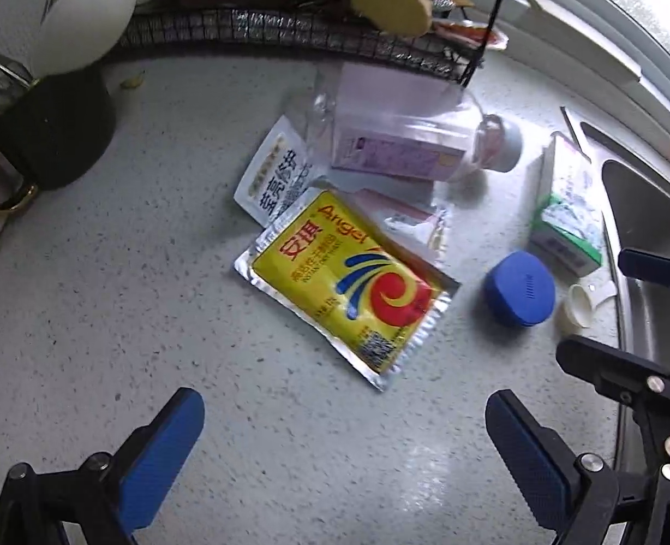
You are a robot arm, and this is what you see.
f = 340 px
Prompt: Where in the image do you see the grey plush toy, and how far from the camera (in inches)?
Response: This photo doesn't show any grey plush toy.

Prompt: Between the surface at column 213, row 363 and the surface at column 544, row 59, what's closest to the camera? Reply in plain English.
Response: the surface at column 213, row 363

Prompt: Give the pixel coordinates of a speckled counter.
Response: column 119, row 307

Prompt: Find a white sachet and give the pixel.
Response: column 275, row 172

